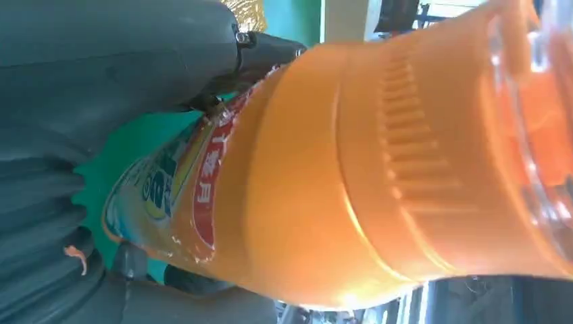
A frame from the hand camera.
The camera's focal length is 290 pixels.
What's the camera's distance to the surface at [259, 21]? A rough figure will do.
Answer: Somewhere near 472 mm.
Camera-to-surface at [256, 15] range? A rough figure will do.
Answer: Approximately 460 mm.
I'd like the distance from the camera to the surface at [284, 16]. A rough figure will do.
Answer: Estimated at 563 mm.
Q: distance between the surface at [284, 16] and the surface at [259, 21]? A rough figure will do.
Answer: Approximately 114 mm.
